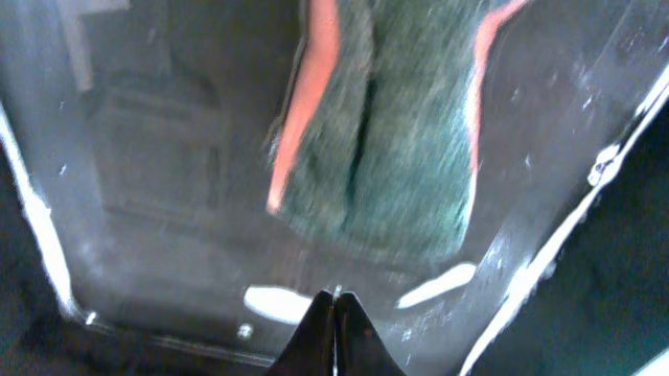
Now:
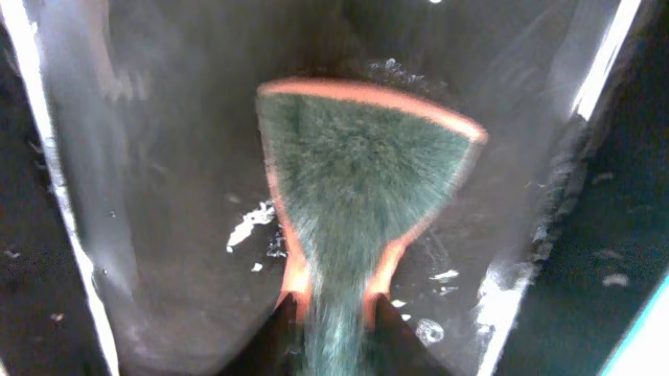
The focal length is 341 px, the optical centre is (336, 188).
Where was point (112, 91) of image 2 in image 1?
out of view
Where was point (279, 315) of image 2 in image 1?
on the gripper
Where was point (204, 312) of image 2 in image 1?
[175, 228]
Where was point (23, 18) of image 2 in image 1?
out of view
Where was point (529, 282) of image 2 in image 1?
[582, 215]
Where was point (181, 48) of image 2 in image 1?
out of view
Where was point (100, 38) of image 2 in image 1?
out of view
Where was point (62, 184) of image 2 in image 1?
out of view
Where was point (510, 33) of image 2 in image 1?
out of view
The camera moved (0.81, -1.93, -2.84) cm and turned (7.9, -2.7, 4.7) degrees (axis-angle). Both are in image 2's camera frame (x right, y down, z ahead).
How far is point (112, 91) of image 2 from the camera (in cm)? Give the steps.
Same point in image 1: out of view, so can't triangulate
Depth by eye ≈ 11.1 cm
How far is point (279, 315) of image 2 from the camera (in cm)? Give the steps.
Same point in image 1: it moves with the camera, so can't triangulate
Depth by eye ≈ 7.6 cm
